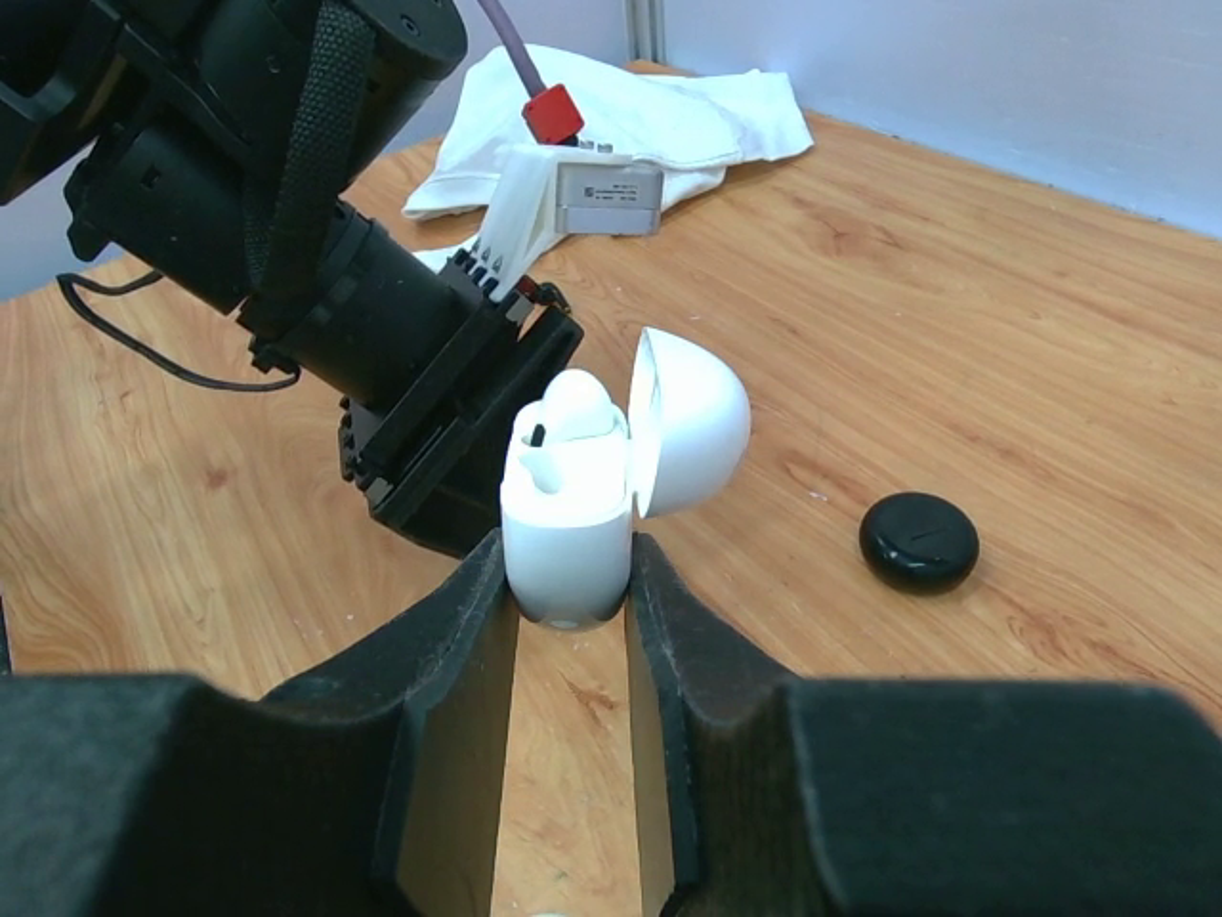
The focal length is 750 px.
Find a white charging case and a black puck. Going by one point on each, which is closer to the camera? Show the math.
White charging case: pixel (569, 488), depth ≈ 11.2 cm
Black puck: pixel (919, 539), depth ≈ 31.6 cm
Depths: 11.2 < 31.6
Answer: white charging case
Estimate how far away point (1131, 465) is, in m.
0.357
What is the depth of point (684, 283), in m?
0.511
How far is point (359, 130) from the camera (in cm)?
19.9
